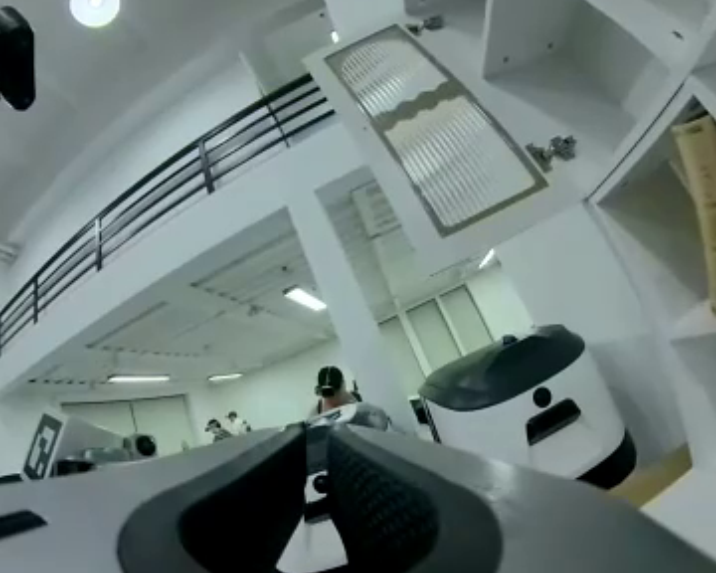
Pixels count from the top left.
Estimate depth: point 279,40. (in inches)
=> 119.0
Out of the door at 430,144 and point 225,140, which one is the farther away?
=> point 225,140
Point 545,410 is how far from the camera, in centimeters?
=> 75.9
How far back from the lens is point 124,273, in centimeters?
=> 230.4
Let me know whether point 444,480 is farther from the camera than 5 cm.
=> Yes.
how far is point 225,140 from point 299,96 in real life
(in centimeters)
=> 82.1
